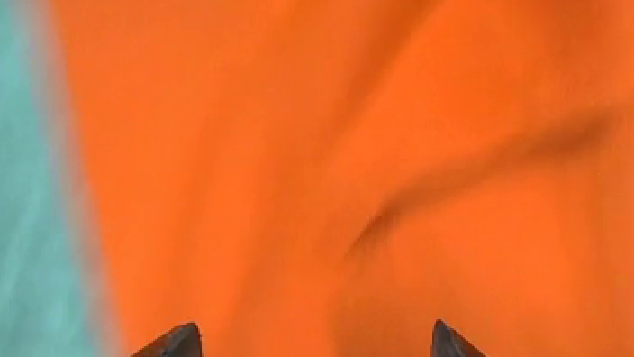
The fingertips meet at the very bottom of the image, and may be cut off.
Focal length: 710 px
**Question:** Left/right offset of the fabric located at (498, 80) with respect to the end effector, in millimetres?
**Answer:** Best guess: 49 mm to the right.

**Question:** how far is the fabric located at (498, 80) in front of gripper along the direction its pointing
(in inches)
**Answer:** 3.2 in along the approach axis.

